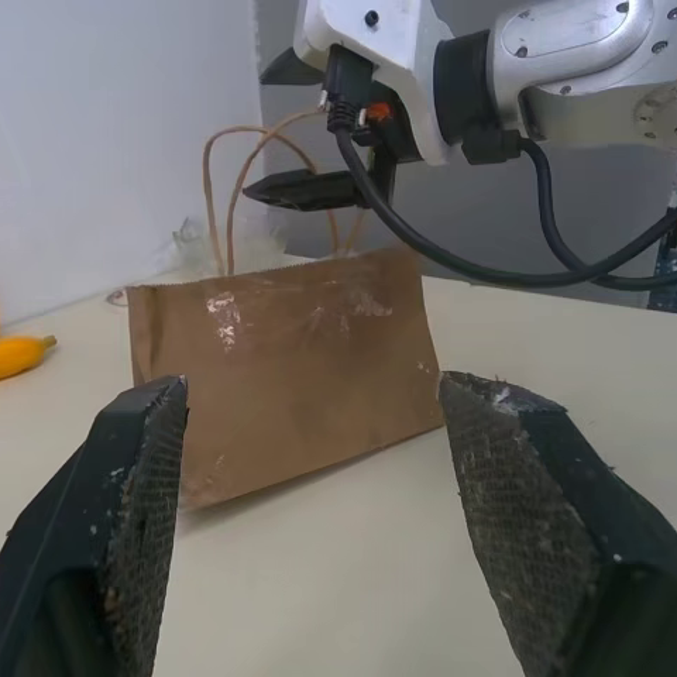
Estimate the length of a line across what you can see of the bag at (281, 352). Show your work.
Physical size ≈ 12.1 cm
Edge pixels: (265, 270), (306, 473)
Size in the image = √((306 − 265)² + (473 − 270)²) = 207 px
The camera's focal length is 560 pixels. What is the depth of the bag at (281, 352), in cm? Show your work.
Distance = focal length × physical size / size in the image = 560 × 12.1 / 207 = 32.7 cm
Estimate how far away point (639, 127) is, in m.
0.223
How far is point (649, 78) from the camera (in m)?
0.205
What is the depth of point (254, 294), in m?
0.329
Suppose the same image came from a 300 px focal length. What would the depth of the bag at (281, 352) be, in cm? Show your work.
Distance = focal length × physical size / size in the image = 300 × 12.1 / 207 = 17.5 cm
